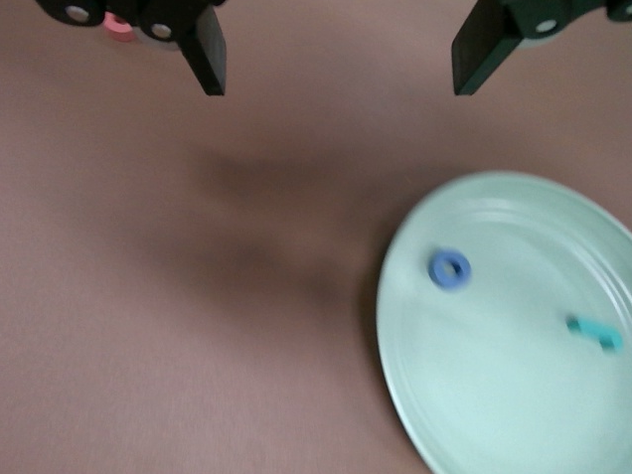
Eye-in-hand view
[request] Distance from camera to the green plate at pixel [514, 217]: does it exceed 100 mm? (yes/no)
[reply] yes
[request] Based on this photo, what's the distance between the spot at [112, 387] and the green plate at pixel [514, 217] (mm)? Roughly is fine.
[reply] 256 mm
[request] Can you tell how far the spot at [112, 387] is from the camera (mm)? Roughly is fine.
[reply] 192 mm
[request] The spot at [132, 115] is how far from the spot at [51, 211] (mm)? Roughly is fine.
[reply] 77 mm
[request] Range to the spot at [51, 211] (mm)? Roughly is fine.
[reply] 216 mm
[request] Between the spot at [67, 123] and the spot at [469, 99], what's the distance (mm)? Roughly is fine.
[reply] 284 mm
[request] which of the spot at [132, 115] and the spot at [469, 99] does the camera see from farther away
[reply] the spot at [469, 99]
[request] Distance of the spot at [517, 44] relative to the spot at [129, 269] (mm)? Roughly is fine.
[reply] 206 mm
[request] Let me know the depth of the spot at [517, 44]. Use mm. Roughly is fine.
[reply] 114 mm
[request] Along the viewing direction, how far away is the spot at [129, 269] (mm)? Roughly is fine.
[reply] 213 mm
